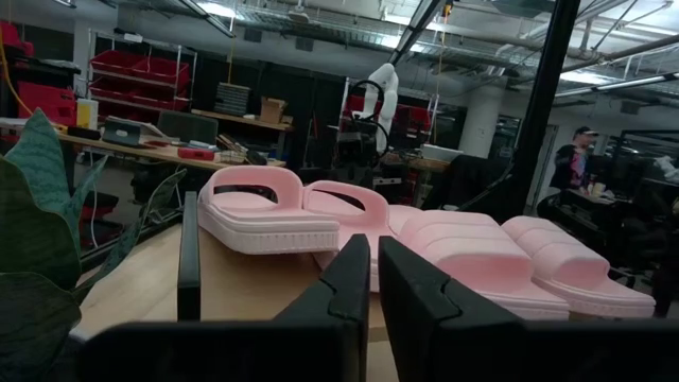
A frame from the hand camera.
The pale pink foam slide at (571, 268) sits 28.0 cm from the gripper's fingertips.
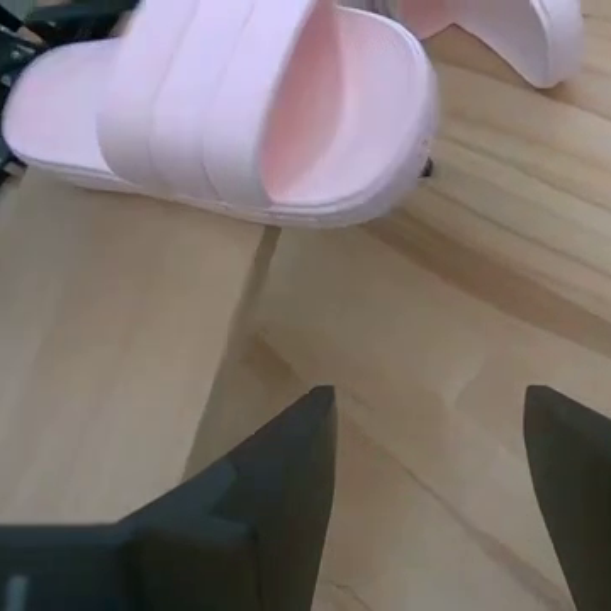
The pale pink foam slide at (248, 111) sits 14.5 cm from the gripper's fingertips.
